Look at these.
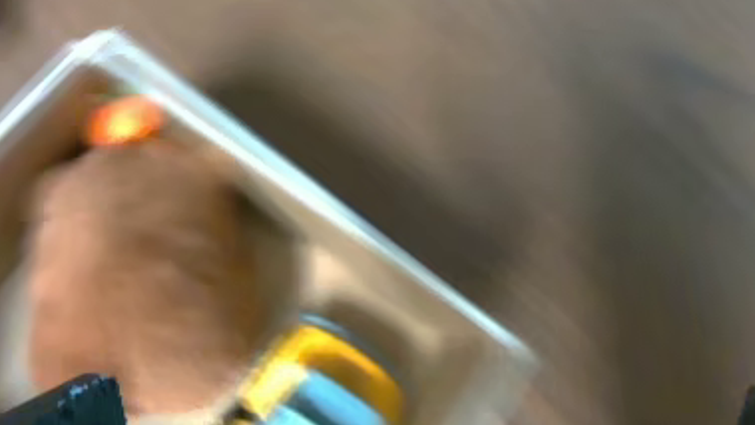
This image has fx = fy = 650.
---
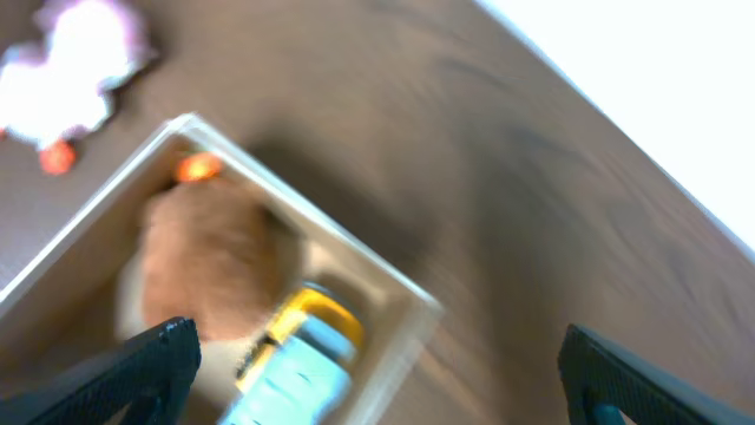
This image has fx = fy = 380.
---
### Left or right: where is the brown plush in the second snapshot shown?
left

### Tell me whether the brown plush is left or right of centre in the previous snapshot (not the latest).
left

